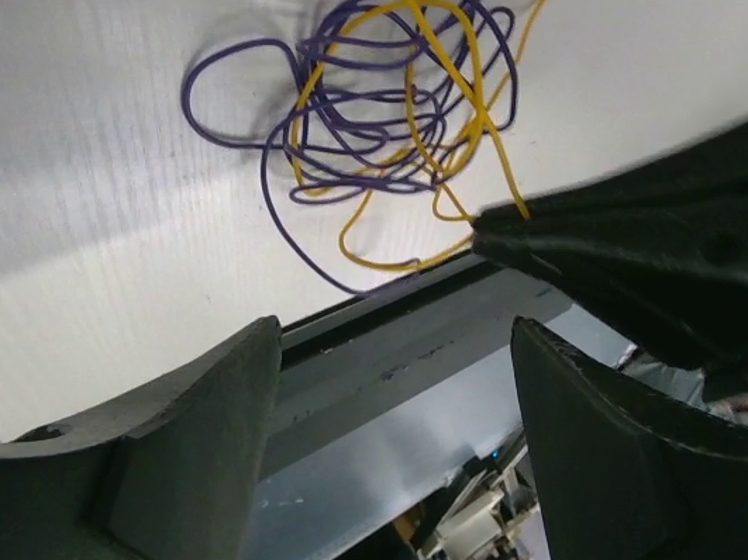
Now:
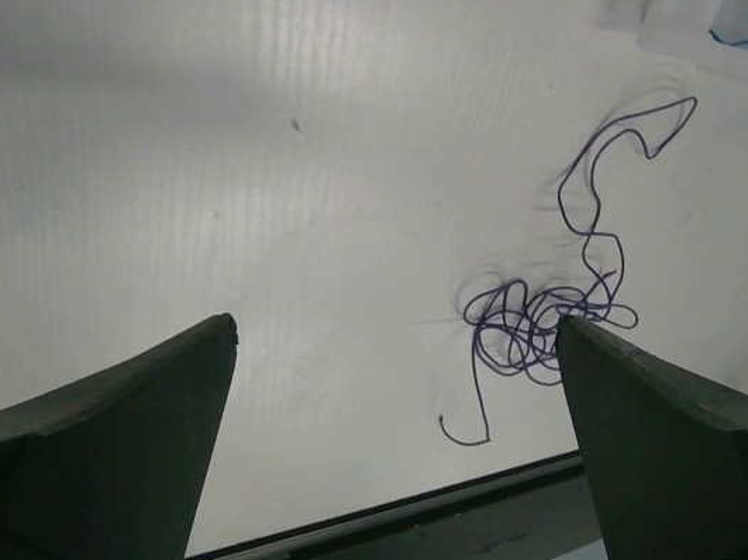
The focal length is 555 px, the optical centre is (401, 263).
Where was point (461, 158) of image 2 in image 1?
out of view
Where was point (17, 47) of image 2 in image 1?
out of view
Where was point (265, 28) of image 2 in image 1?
out of view
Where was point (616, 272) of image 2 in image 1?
out of view
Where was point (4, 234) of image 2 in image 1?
out of view
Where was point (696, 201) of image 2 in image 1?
out of view
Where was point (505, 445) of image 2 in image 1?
[381, 248]
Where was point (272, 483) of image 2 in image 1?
out of view
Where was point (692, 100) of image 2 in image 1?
out of view
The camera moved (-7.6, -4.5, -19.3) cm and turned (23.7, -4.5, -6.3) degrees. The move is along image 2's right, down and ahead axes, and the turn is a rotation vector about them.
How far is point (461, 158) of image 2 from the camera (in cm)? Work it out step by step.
Same point in image 1: out of view, so can't triangulate
Depth by eye ≈ 27.9 cm
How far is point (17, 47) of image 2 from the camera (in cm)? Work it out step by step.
Same point in image 1: out of view, so can't triangulate
Depth by eye ≈ 17.7 cm
